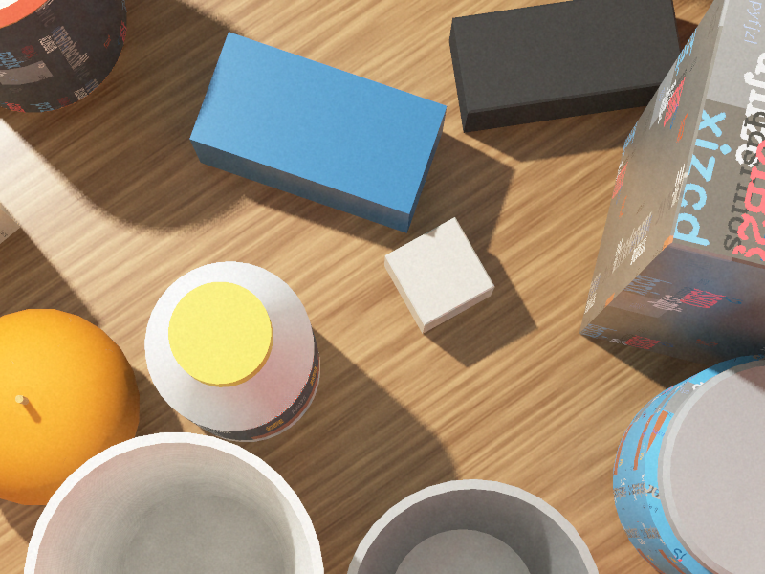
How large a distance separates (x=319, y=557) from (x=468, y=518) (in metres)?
0.097

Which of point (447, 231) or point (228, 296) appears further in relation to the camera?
point (447, 231)

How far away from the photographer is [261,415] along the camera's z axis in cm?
60.9

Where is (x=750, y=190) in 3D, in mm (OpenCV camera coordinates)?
(91, -24, 489)

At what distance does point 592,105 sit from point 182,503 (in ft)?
0.654

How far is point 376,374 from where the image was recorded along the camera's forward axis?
2.294 feet

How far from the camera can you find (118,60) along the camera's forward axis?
0.713m

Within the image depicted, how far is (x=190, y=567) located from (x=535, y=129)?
197mm

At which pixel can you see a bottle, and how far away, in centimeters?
(233, 351), 57.7 centimeters

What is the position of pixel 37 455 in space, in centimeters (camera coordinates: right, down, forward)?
(-11.1, 5.4, 63.9)

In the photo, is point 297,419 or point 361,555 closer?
point 361,555

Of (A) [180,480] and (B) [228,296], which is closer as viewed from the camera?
(B) [228,296]

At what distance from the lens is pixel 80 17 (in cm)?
63.4

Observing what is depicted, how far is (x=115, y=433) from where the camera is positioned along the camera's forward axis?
650 mm

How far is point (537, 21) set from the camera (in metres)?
0.680

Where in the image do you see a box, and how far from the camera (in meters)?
[560,59], 0.679 meters

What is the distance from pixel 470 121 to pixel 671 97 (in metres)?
0.129

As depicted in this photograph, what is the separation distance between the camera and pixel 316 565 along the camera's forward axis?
58.4cm

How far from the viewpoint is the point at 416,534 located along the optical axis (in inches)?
26.30
